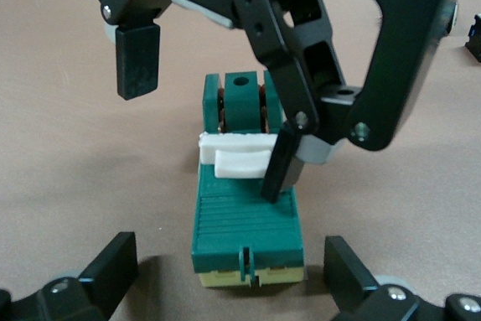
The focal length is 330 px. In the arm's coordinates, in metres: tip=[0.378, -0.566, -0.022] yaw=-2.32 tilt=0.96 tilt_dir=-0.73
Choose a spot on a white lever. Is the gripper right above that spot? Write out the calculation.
White lever: pixel (242, 155)
Where the gripper would land: (231, 252)
Gap right in the picture ≈ 0.010 m
Gap up in the picture ≈ 0.013 m
Picture right, in the arm's axes = (cos(yaw), sin(yaw)) = (cos(-2.32), sin(-2.32)) = (-0.681, -0.732)
Picture up, in the arm's axes = (-sin(yaw), cos(yaw)) = (0.732, -0.681)
Move = gap right × picture right + gap up × picture up = 0.010 × (-0.681, -0.732) + 0.013 × (0.732, -0.681) = (0.003, -0.016) m
Target = tip + move = (0.378, -0.566) + (0.003, -0.016) = (0.381, -0.582) m
Distance to move = √(0.003² + (-0.016)²) = 0.016 m
Lined up (within 0.02 m)? 0.016 < 0.02, so yes
